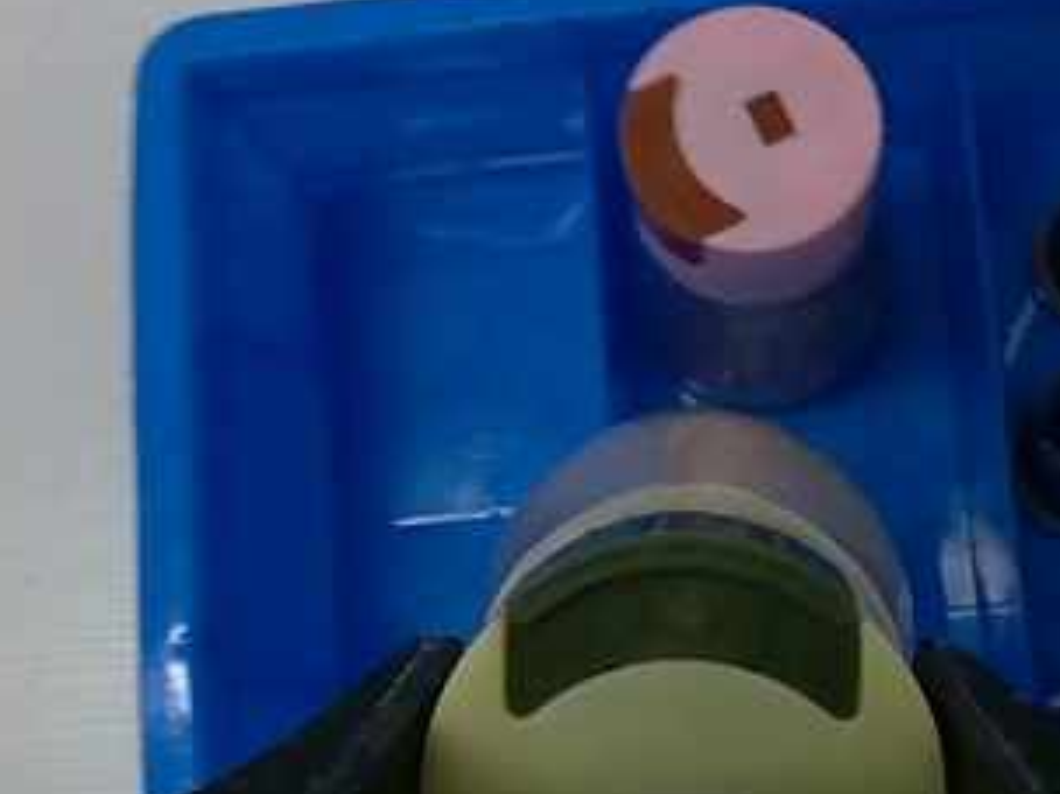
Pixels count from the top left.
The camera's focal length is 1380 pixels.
Q1. width check, the pink cap at (753, 113) vs 3cm: is it wider
A) No
B) Yes
A1. B

Q2. Quick check: how far is the blue tray at (390, 327) from the pink cap at (753, 113)?
A) 21cm
B) 10cm
C) 14cm
A2. C

Q3. Work out whether the pink cap at (753, 113) or the blue tray at (390, 327) is the more distant one.
A) the blue tray
B) the pink cap
A3. A

